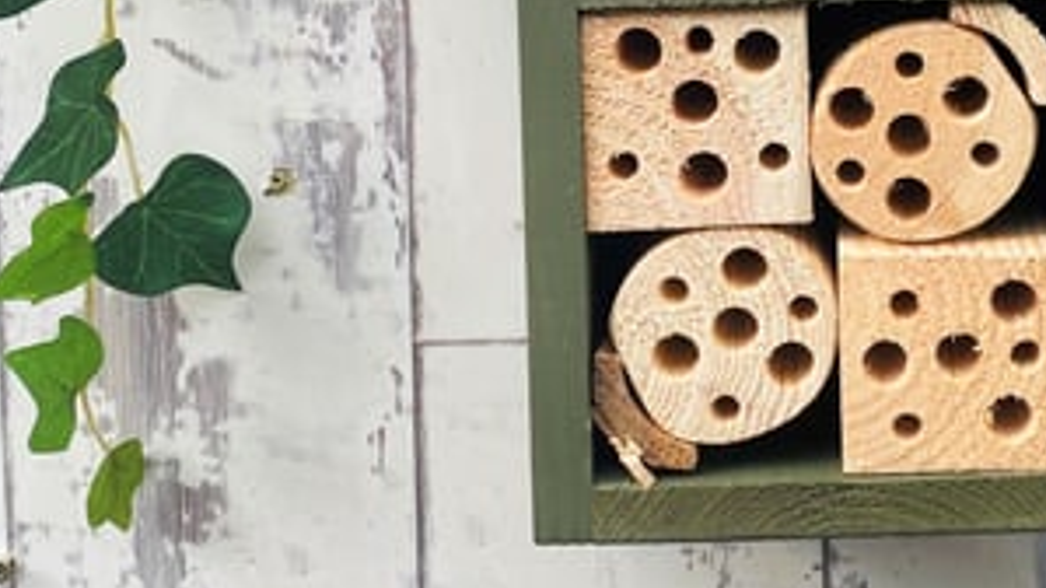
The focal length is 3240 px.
the round wooden disc with holes @ (921, 131) → the drilled wooden block @ (953, 355) length: 0.046 m
the square wooden block with holes @ (694, 117) depth (from camera): 0.655 m
lens-to-drilled wooden block @ (953, 355) distance: 0.660 m
camera range to the round wooden disc with holes @ (921, 131): 0.656 m
distance camera to the surface at (330, 232): 0.757 m
depth to the surface at (771, 421): 0.659 m
lens-to-surface at (753, 201) distance: 0.651 m
